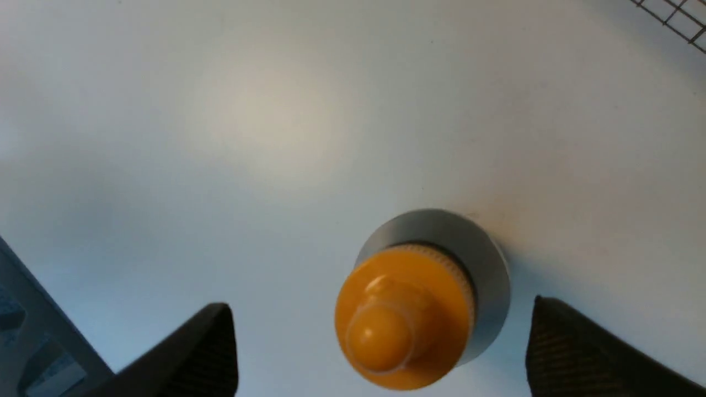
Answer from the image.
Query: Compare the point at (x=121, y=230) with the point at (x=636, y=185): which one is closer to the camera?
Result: The point at (x=636, y=185), by the look of it.
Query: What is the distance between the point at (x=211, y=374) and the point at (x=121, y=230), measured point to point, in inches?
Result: roughly 10.0 in
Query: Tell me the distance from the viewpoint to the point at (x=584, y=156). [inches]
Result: The camera is 10.5 in from the point at (x=584, y=156).
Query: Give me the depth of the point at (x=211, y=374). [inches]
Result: Looks like 4.1 in.
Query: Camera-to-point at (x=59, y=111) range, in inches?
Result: It's about 13.4 in away.
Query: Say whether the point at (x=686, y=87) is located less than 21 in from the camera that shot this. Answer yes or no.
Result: Yes
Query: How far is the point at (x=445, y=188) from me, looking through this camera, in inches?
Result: Depth: 11.1 in.
